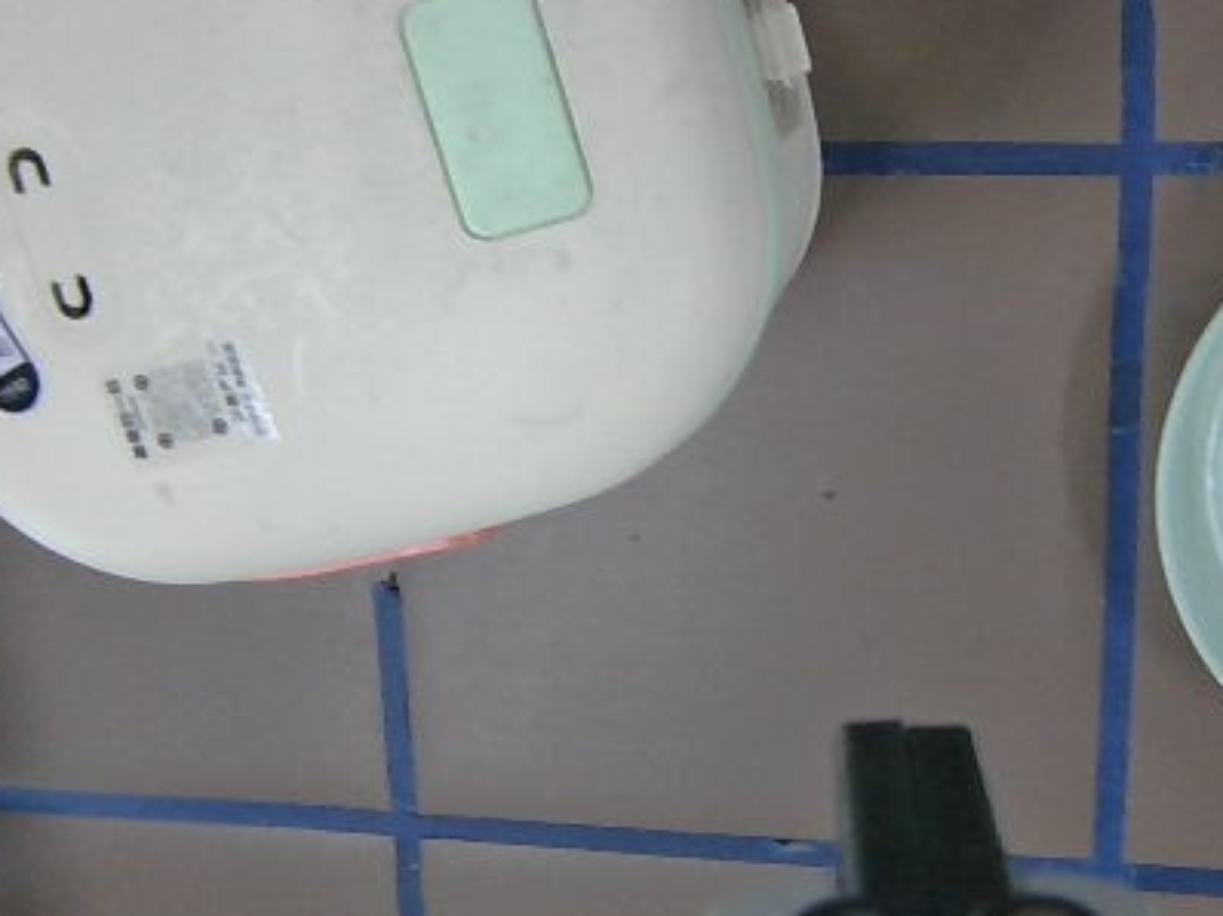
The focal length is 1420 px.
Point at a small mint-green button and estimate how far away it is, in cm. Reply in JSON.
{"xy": [480, 59], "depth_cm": 26.0}
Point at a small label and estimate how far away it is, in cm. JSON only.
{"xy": [173, 407], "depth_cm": 28.1}
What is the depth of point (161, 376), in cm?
28.0
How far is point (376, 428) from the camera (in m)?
0.278
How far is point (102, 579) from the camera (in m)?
0.509
